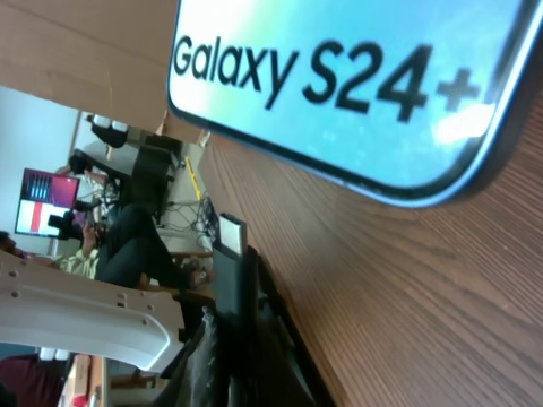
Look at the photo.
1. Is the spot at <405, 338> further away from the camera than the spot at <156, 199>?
No
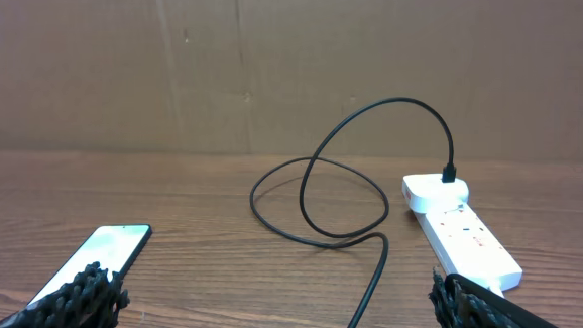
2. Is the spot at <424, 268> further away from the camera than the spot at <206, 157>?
No
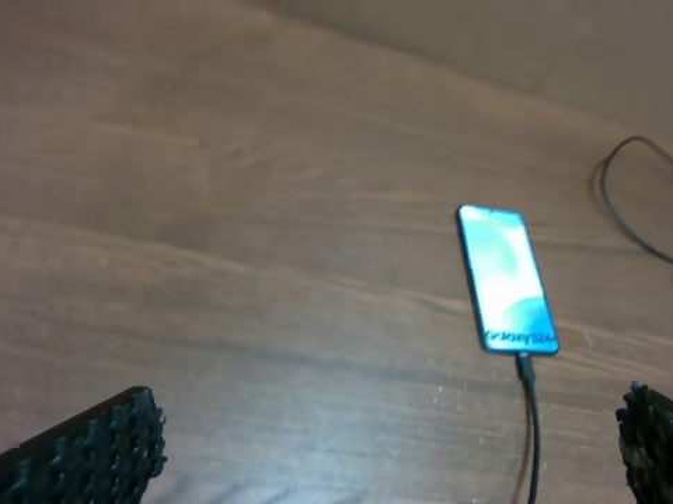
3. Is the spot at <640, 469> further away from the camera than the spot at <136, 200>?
No
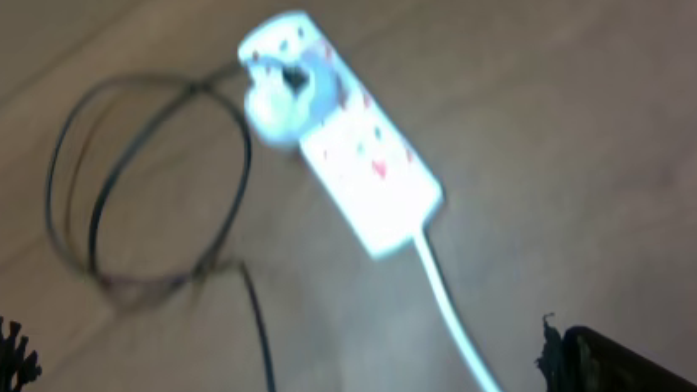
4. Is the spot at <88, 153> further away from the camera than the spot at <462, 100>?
Yes
